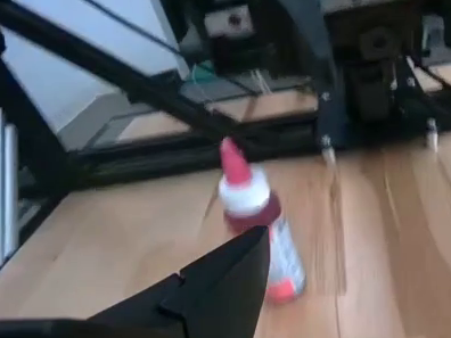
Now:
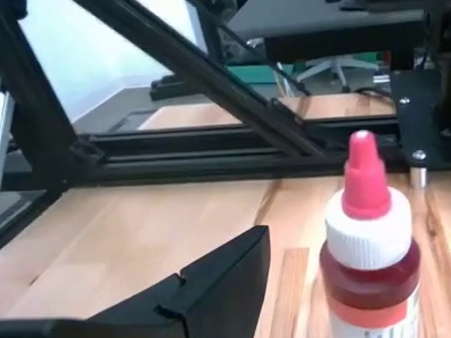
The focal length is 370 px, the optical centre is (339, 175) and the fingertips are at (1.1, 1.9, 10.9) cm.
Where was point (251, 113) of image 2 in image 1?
[198, 122]
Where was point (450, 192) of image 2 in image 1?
[352, 166]
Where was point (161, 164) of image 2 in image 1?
[137, 167]
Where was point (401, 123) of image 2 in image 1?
[319, 115]
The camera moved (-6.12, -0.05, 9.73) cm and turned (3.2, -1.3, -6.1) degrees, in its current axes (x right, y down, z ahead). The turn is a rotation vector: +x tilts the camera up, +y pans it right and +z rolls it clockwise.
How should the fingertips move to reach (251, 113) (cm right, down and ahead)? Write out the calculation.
In image 1: (198, 122)
Lens distortion: small
Without the rotation = (198, 122) rotated by (-3.2, 1.3, 6.1) degrees = (214, 129)
Shift in x = 214 - 251 = -37 px
Pixels from centre = 214 - 339 = -125 px
Depth = (focal length · move right - pixels from centre · move ahead) / shift = (370 · (-6.12) - (-125) · 9.73) / (-37) = (-2264.4 - (-1216.25)) / (-37) = -1048.15 / (-37) = 28.3 cm
Right of the camera = (x - centre x) · depth / focal length = (251 - 339) · 28.3 / 370 = -6.7 cm
Down from the camera = (y - centre y) · depth / focal length = (113 - 175) · 28.3 / 370 = -4.7 cm
From the fingertips = (right, down, depth) - fingertips = (-6.7, -4.7, 28.3) - (1.1, 1.9, 10.9) = (-7.8, -6.6, 17.4) cm
Would closing now pinch that exact spot? no
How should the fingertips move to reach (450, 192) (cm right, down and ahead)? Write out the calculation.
In image 1: (352, 166)
Lens distortion: small
Without the rotation = (352, 166) rotated by (-3.2, 1.3, 6.1) degrees = (360, 189)
Shift in x = 360 - 450 = -90 px
Pixels from centre = 360 - 339 = 21 px
Depth = (focal length · move right - pixels from centre · move ahead) / shift = (370 · (-6.12) - 21 · 9.73) / (-90) = (-2264.4 - 204.33) / (-90) = -2468.73 / (-90) = 27.4 cm
Right of the camera = (x - centre x) · depth / focal length = (450 - 339) · 27.4 / 370 = 8.2 cm
Down from the camera = (y - centre y) · depth / focal length = (192 - 175) · 27.4 / 370 = 1.3 cm
From the fingertips = (right, down, depth) - fingertips = (8.2, 1.3, 27.4) - (1.1, 1.9, 10.9) = (7.1, -0.6, 16.5) cm
Would closing now pinch that exact spot? no
